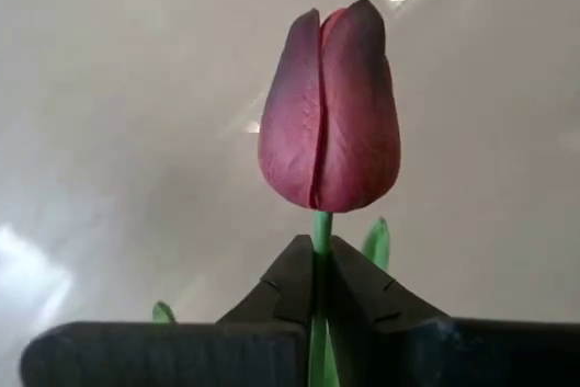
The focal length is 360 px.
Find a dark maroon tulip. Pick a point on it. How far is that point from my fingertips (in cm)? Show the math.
Where the fingertips would meet: at (319, 254), depth ~ 11.0 cm
Dark maroon tulip: at (329, 128), depth ~ 7.6 cm
Ahead = object depth - fingertip depth = 7.6 - 11.0 = -3.4 cm
Right of the fingertips ~ -0.1 cm
Down from the fingertips ~ -3.3 cm
Total distance = sqrt(ahead**2 + right**2 + down**2) = sqrt((-3.4)**2 + (-0.1)**2 + (-3.3)**2) = 4.7 cm
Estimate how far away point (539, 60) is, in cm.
25.7
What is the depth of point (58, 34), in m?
0.162
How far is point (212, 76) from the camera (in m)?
0.184
